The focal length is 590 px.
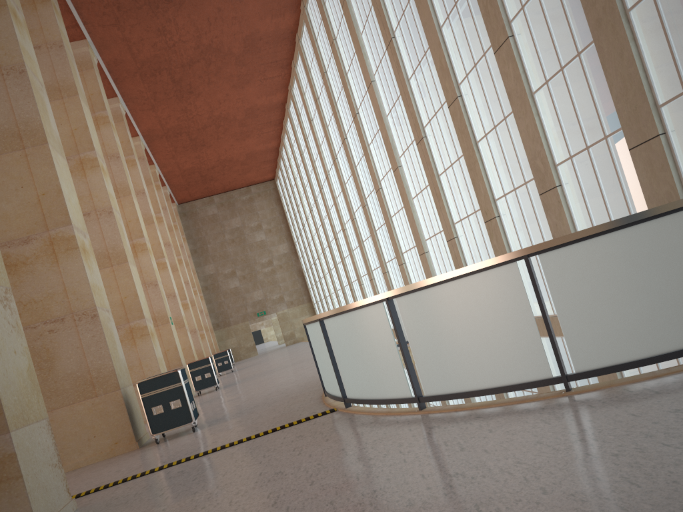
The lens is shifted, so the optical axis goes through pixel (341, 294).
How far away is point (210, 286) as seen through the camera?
61100 mm

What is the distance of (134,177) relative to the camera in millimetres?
33847

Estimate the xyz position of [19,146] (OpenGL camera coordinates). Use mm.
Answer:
(-7748, 3566, -14180)

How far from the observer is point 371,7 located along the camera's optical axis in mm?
21031

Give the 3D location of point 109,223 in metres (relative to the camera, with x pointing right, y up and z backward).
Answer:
(-8.13, 2.49, -20.70)

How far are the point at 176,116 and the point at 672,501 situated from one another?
1576 inches

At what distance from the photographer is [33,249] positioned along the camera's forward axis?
46.1ft

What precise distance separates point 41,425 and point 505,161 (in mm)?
11956

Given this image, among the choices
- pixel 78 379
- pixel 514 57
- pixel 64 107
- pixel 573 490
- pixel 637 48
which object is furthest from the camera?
pixel 64 107

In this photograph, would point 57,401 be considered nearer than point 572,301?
No

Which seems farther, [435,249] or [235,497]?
[435,249]

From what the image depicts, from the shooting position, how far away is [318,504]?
18.4 ft

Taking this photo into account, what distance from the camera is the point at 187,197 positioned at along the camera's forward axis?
2333 inches

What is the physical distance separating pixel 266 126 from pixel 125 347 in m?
29.8

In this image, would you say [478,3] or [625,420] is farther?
[478,3]

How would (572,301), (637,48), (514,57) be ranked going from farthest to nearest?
(514,57)
(637,48)
(572,301)

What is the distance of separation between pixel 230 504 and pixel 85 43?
89.7 ft

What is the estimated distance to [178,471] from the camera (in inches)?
376

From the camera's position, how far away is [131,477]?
10.1 metres

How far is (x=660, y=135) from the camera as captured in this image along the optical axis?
31.9ft

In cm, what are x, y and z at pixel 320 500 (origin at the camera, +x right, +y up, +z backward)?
(-20, -199, -571)

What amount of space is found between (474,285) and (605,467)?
3.29 meters

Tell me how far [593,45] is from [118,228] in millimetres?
16081
